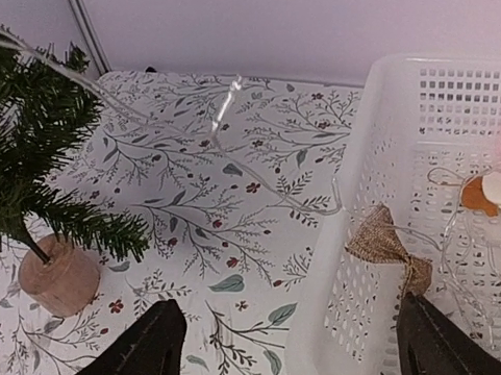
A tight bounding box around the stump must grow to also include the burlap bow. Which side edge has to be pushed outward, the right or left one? right
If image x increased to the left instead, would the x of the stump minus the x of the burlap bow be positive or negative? positive
